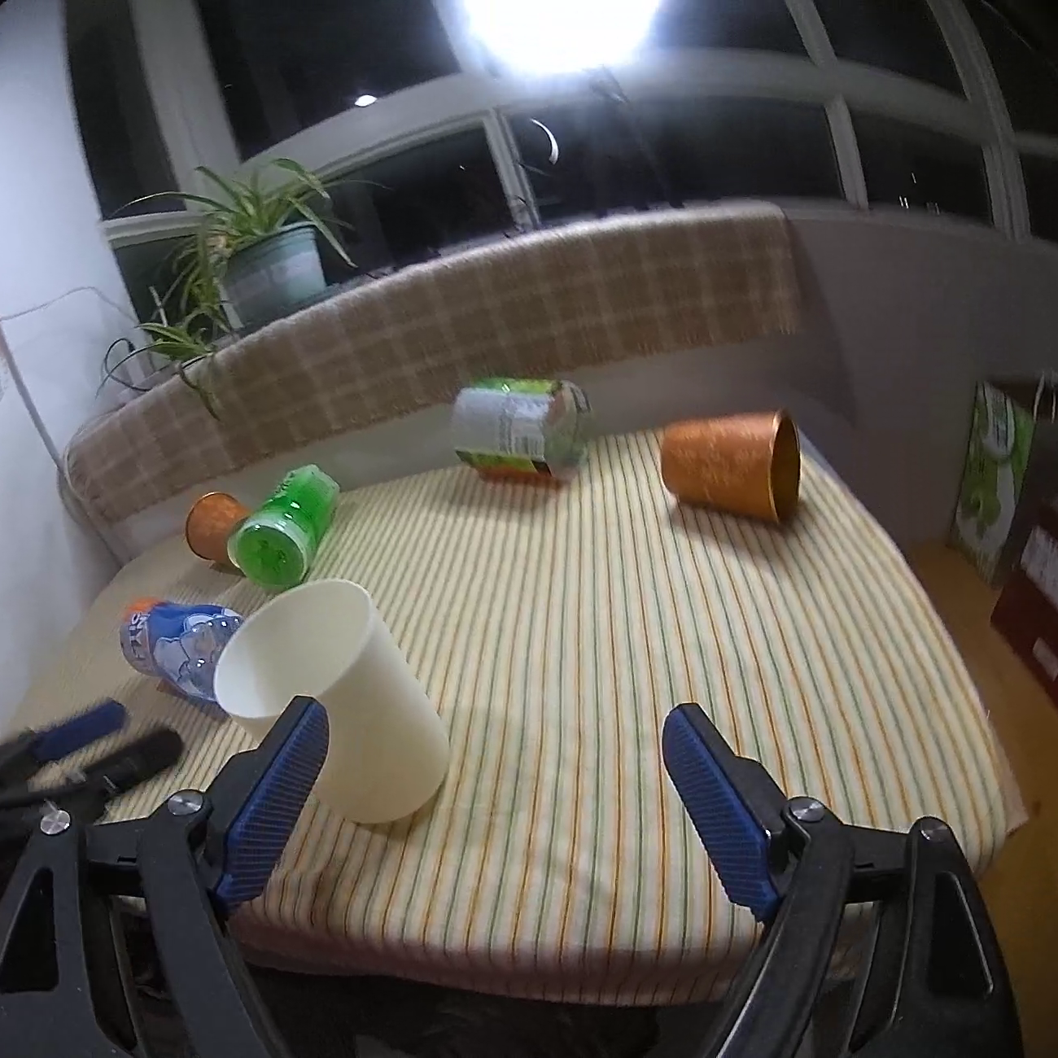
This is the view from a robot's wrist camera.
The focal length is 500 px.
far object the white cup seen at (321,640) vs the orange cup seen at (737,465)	orange cup
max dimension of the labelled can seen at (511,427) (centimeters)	11
